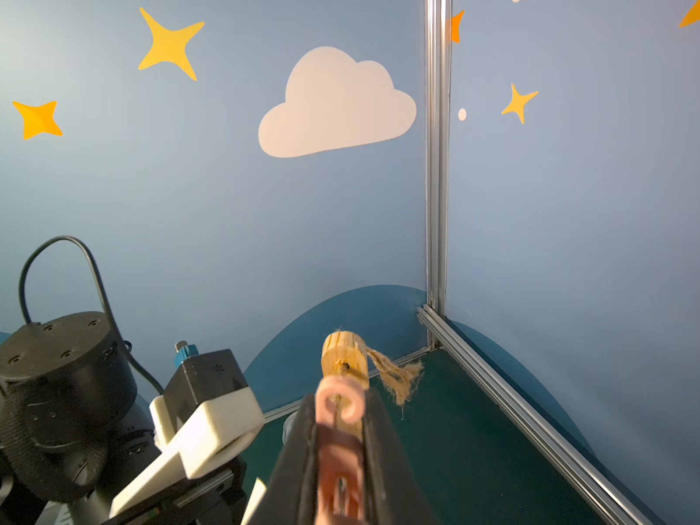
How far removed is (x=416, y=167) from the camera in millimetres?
608

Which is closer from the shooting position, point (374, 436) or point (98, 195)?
point (374, 436)

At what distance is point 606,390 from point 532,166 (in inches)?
12.17

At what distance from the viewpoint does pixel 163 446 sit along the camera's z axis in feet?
0.55

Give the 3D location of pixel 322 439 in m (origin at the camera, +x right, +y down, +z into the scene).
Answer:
(-0.007, 0.040, 0.074)

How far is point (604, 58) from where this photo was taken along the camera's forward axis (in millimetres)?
325

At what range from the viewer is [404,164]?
0.59 metres

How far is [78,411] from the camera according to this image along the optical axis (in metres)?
0.17

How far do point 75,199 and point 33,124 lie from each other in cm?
10.2

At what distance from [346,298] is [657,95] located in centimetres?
53.3

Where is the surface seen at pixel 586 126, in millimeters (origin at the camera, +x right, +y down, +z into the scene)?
(282, -153, 362)

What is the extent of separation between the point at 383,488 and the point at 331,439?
2.1 cm

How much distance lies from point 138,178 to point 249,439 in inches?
17.83

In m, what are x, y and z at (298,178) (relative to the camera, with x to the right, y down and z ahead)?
(-0.096, -0.146, 0.527)

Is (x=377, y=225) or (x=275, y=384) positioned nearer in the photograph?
(x=377, y=225)

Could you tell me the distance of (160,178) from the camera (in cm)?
44.8

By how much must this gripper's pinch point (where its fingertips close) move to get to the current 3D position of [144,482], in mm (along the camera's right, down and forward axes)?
(-104, 63, 57)

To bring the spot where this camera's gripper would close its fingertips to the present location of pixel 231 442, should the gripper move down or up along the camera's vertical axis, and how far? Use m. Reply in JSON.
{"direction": "down", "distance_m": 0.035}

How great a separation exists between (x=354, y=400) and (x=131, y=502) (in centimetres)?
16.0

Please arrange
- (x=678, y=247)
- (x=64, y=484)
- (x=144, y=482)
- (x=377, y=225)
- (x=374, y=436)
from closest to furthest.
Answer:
(x=374, y=436) < (x=144, y=482) < (x=64, y=484) < (x=678, y=247) < (x=377, y=225)

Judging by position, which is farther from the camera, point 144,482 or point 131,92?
point 131,92

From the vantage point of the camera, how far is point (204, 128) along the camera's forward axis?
0.44 m

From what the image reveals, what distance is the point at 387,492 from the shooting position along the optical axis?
0.179 ft

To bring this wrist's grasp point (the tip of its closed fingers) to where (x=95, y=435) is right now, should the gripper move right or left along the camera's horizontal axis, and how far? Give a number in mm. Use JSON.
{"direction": "left", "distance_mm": 154}

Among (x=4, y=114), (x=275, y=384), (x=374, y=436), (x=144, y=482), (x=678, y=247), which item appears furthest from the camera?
(x=275, y=384)

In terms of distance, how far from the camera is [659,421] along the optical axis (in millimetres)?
387

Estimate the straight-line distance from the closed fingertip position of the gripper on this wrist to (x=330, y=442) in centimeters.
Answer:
2.5
